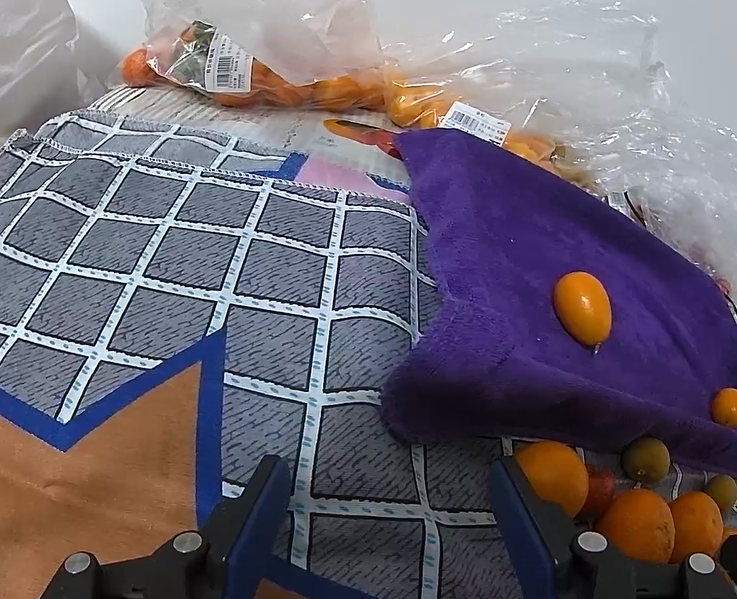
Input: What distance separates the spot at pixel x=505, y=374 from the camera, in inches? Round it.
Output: 5 in
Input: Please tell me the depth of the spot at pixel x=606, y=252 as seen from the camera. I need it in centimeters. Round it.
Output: 30 cm
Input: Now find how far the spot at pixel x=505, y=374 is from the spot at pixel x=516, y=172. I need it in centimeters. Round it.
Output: 20 cm
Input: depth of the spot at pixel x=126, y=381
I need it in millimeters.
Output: 118 mm
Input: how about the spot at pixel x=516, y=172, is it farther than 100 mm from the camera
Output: yes
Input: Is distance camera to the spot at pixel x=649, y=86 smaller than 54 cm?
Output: yes
